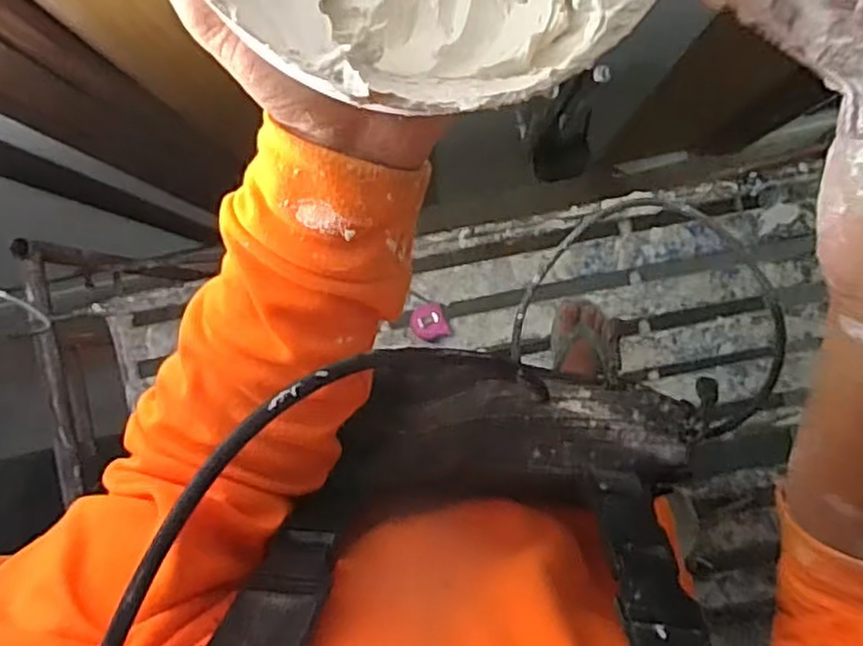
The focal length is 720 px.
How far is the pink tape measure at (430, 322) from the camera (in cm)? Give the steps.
Edges: (421, 304), (436, 342)
Physical span ≈ 7.8 cm
Apparent span = √((436 - 421)² + (342 - 304)²) = 41 px
Distance = focal length · physical span / apparent span = 720 · 7.8 / 41 = 137.0 cm
